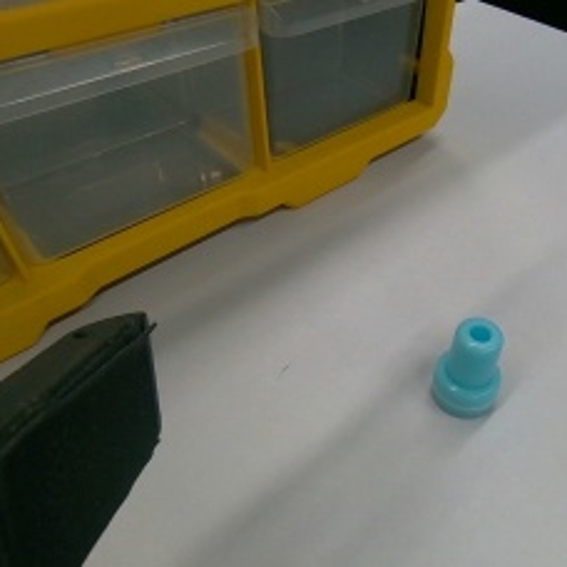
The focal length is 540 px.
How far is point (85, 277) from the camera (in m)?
0.23
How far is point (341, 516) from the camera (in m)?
0.18
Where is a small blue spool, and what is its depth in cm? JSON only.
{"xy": [463, 389], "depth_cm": 20.4}
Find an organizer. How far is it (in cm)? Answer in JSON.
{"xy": [336, 43], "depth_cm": 27.0}
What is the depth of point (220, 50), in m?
0.21
